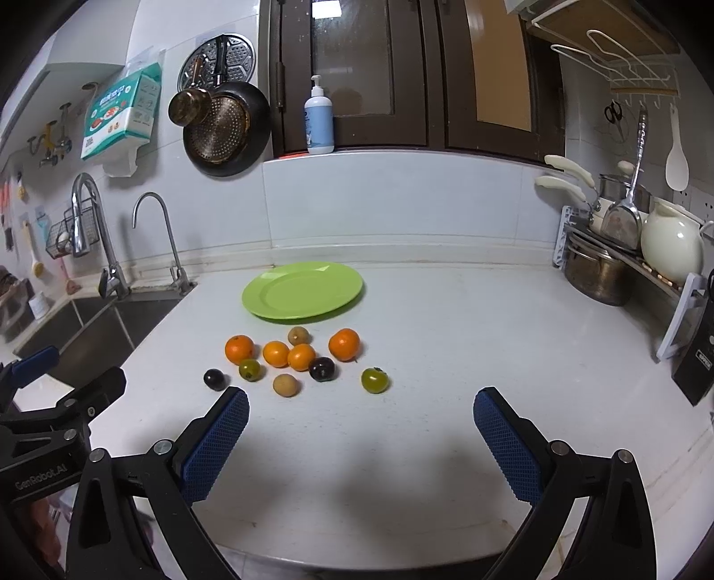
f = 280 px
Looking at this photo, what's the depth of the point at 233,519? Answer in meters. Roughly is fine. About 0.16 meters from the camera.
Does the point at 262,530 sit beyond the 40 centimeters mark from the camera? No
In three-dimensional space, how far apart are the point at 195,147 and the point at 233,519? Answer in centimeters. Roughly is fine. approx 66 centimeters
